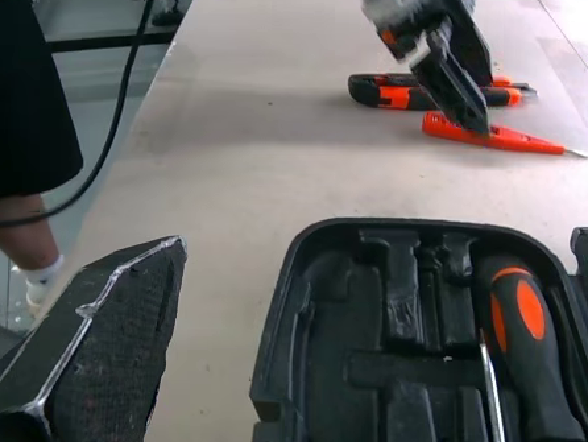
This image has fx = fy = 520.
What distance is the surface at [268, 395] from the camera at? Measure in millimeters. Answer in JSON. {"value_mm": 205}
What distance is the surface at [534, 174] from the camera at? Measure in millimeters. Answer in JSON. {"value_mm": 328}
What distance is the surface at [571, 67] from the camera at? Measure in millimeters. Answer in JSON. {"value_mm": 425}
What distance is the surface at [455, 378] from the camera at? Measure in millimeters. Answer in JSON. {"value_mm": 220}
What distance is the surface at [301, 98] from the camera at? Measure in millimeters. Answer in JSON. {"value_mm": 393}
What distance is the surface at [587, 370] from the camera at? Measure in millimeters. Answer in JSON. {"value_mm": 209}
